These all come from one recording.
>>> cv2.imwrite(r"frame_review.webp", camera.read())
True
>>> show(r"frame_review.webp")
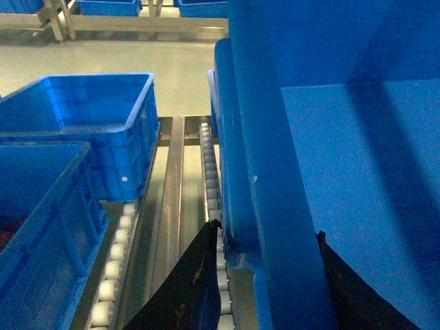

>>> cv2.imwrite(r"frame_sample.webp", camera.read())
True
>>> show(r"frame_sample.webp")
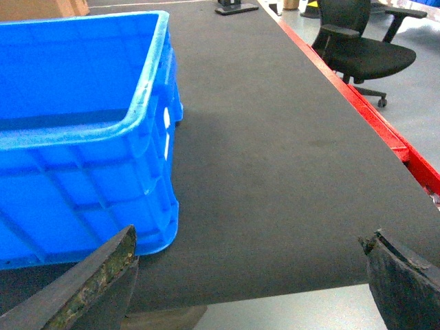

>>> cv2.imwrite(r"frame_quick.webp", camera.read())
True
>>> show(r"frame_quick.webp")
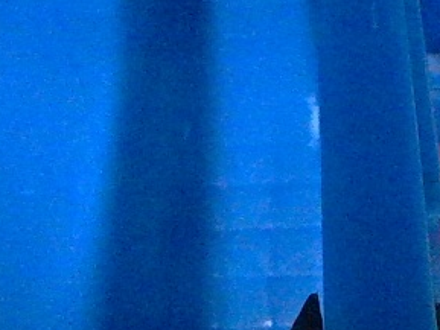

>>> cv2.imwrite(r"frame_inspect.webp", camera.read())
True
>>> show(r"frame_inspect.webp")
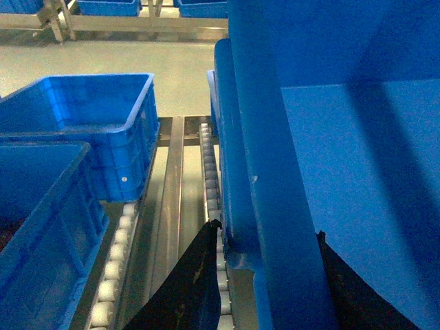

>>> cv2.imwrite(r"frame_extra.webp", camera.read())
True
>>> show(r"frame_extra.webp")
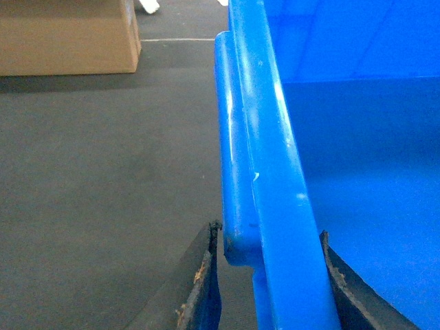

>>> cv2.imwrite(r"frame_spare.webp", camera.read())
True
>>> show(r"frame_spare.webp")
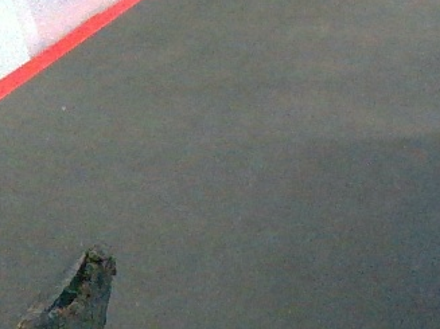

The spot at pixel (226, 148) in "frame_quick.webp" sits 27.9 centimeters from the camera.
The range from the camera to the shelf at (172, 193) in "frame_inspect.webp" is 59.6 centimeters.
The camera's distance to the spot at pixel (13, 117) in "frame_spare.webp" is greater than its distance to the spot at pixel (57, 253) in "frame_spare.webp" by 20.7 centimeters.
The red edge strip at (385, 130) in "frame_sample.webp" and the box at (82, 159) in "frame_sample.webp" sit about 46.6 centimeters from each other.
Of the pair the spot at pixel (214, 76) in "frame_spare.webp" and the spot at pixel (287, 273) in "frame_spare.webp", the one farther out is the spot at pixel (214, 76) in "frame_spare.webp".
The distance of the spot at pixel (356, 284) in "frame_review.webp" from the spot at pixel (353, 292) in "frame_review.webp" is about 0.3 centimeters.
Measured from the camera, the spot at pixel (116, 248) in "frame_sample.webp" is 8.5 centimeters away.
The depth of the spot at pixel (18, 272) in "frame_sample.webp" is 29.4 centimeters.
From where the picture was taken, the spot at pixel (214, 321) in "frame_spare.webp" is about 37.2 centimeters away.
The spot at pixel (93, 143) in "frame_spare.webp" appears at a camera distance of 58.9 centimeters.
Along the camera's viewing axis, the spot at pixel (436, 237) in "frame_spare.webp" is 41.0 centimeters out.
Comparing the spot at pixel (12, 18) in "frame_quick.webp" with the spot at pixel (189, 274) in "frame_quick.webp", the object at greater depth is the spot at pixel (12, 18) in "frame_quick.webp".
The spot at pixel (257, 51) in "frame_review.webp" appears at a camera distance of 10.6 centimeters.
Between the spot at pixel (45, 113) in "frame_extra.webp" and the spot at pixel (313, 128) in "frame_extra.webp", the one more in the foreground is the spot at pixel (313, 128) in "frame_extra.webp".
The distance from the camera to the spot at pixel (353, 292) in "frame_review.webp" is 6.5 centimeters.
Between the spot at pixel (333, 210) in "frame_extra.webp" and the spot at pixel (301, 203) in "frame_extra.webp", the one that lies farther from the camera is the spot at pixel (333, 210) in "frame_extra.webp".
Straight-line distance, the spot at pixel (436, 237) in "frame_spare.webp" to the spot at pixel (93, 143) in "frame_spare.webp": 35.8 centimeters.
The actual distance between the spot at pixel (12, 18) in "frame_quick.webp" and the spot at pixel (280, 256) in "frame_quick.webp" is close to 18.7 centimeters.
